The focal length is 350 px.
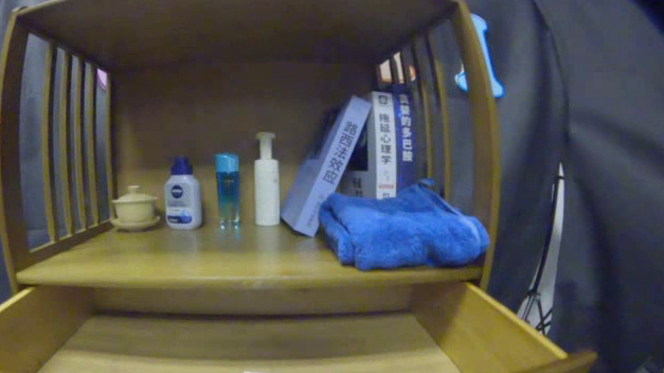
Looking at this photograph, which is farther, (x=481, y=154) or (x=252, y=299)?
(x=252, y=299)

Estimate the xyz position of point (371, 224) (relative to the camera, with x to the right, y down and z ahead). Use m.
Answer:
(0.042, 0.043, 0.361)

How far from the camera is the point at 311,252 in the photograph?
427 mm

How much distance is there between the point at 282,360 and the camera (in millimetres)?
346

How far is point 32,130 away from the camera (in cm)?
53.1

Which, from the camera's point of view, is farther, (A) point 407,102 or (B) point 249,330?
(A) point 407,102

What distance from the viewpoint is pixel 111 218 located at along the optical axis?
1.826 ft

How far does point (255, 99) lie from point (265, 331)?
489 mm

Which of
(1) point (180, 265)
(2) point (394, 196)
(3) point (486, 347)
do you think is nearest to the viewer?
(3) point (486, 347)

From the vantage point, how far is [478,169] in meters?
0.392

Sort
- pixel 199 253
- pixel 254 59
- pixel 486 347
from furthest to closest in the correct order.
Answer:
pixel 254 59 > pixel 199 253 > pixel 486 347

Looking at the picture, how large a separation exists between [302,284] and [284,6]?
16.25 inches

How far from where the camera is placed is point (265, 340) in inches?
15.32

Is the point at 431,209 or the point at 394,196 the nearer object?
the point at 431,209

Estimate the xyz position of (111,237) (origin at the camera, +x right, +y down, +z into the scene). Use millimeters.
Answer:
(-349, 84, 469)

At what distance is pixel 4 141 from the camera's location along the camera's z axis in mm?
253

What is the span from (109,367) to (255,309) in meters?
0.222

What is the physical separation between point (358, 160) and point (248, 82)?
283 millimetres

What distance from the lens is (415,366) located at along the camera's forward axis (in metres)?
0.350

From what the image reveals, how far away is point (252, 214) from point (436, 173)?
1.165ft

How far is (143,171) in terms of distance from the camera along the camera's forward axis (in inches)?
23.97

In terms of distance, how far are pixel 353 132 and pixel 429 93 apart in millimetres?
143

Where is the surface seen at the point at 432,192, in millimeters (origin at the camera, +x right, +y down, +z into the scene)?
(143, 4, 478)
